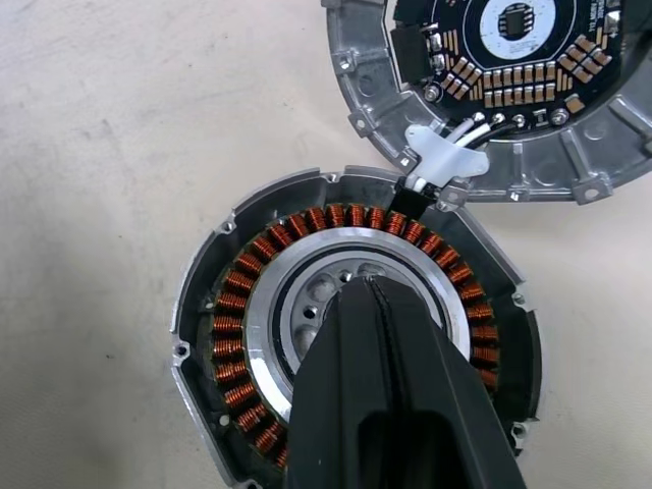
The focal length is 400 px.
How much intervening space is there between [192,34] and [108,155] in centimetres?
7.4

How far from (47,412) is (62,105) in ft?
0.370

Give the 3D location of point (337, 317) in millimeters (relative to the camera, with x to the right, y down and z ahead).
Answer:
(3, 13, 76)

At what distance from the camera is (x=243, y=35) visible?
0.183 metres

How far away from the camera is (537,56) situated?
0.093 m

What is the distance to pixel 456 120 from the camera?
0.109m

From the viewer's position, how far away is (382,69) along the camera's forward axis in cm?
10.7

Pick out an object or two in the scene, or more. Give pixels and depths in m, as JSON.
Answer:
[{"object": "lid", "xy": [480, 92], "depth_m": 0.102}, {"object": "motor housing", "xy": [237, 336], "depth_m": 0.103}]

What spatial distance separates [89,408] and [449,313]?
10.3cm

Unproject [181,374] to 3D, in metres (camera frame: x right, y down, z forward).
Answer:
(-0.031, 0.029, 0.091)

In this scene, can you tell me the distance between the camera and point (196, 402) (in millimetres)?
88

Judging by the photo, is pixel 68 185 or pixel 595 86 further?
pixel 68 185

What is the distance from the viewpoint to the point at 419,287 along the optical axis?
4.40 inches

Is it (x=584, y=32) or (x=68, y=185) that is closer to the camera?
(x=584, y=32)

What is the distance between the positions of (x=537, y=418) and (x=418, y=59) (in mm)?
94

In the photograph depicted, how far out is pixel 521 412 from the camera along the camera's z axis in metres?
0.099

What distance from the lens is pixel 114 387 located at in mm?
114

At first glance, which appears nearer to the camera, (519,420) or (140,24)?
(519,420)
